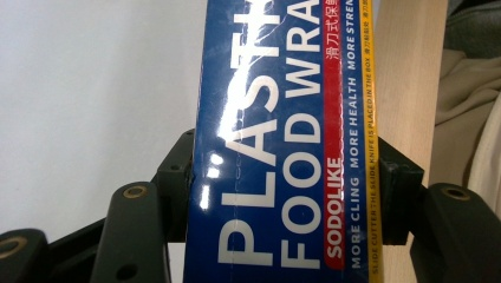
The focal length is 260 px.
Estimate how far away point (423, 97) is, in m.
0.22
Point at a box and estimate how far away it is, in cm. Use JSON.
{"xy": [284, 218], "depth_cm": 7.2}
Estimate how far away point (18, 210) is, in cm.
16.4
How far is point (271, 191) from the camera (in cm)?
7.4
